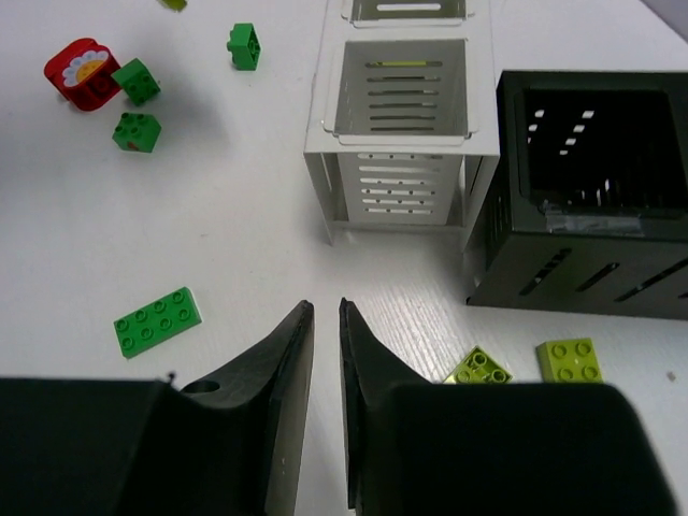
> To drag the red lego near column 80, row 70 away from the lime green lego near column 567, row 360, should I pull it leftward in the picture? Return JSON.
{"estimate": "yes"}
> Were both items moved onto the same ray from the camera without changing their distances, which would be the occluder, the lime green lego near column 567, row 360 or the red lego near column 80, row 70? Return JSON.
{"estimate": "the lime green lego"}
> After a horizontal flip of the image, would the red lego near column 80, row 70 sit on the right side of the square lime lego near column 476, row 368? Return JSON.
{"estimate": "yes"}
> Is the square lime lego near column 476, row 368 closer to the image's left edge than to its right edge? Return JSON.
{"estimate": "no"}
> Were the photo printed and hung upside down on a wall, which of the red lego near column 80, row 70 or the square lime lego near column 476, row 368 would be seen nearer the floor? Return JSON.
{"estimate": "the red lego"}
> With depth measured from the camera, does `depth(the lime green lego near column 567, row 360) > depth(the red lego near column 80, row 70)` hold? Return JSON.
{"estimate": "no"}
